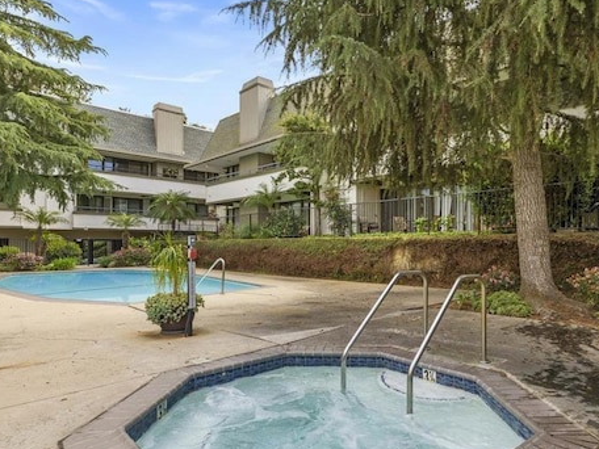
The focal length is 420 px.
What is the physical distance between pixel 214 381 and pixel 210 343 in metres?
1.21

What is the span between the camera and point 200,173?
3689cm

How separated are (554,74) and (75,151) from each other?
1970 centimetres

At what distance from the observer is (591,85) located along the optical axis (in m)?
5.78

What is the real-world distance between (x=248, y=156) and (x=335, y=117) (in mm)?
20220

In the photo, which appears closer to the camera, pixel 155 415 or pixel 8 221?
pixel 155 415

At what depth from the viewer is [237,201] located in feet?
87.3

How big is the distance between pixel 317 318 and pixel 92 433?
465 centimetres

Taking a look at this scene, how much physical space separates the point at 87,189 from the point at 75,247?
5939mm

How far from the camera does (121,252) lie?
24.7m

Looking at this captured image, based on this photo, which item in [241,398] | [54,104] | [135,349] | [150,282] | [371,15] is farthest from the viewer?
[54,104]

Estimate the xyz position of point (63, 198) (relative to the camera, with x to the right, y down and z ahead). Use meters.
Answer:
(-10.83, -1.15, 21.11)

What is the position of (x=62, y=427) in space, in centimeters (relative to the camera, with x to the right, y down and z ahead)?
(-168, 146, 319)

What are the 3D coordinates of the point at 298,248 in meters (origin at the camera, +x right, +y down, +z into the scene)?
(0.02, 0.94, 16.21)

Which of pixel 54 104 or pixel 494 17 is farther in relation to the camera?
pixel 54 104

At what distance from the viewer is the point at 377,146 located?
780 centimetres

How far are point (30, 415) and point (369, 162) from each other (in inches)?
242

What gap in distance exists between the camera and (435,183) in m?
8.30

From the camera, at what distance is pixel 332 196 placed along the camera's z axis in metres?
16.8

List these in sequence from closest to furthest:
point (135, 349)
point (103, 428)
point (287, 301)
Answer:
point (103, 428) < point (135, 349) < point (287, 301)

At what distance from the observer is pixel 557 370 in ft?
13.0

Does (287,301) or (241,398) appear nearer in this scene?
(241,398)

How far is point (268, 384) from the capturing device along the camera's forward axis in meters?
4.66
